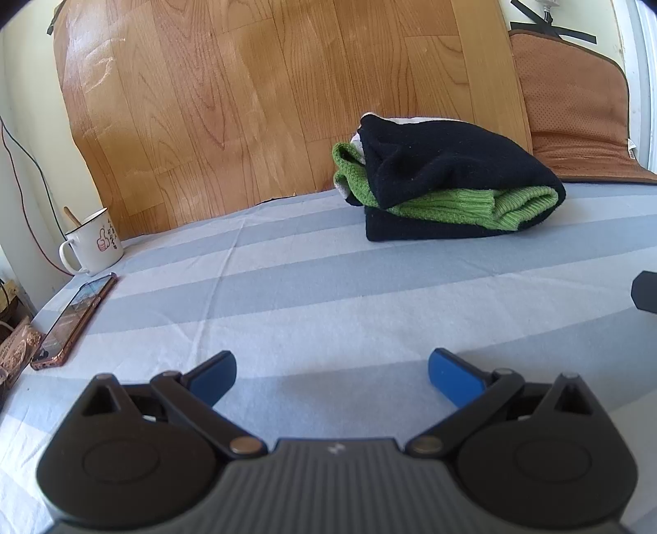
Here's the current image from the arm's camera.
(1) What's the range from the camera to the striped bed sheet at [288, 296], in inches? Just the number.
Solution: 9.8
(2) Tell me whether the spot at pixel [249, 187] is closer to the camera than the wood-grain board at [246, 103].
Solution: no
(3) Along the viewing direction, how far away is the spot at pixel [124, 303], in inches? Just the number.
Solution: 12.0
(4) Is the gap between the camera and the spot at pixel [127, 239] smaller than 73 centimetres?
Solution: yes
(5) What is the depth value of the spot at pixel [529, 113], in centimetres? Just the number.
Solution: 39.5
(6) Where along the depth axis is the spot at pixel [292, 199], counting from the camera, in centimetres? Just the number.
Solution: 46.3
